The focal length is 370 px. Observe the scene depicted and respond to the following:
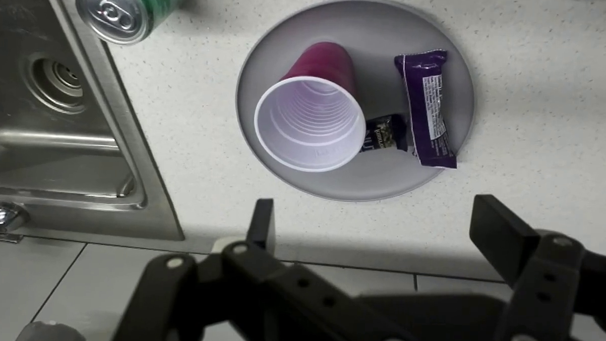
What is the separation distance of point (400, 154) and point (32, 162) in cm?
65.3

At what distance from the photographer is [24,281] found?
65.7cm

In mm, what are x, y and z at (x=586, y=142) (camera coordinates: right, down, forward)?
(318, -31, 412)

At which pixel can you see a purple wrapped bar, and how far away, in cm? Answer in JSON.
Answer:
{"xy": [426, 108], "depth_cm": 37.6}

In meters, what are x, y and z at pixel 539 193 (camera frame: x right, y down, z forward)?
(0.303, 0.029, 0.470)

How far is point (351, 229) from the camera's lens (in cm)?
57.0

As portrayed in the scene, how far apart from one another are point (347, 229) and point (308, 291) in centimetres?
49.3

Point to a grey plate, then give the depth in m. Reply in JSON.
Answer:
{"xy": [381, 184], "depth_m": 0.488}

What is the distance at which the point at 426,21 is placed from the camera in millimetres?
335

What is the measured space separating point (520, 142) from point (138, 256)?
63.8 cm

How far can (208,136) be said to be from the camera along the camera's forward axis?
48.4 cm

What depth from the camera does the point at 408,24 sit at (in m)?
0.347

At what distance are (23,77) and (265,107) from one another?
0.555 m

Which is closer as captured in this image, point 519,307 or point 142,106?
point 519,307

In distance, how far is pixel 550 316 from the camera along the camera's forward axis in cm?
7.6

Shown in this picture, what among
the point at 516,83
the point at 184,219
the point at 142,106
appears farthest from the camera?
the point at 184,219

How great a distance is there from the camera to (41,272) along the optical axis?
66.7 cm

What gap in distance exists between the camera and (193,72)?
1.385ft

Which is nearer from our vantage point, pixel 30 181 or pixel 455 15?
pixel 455 15
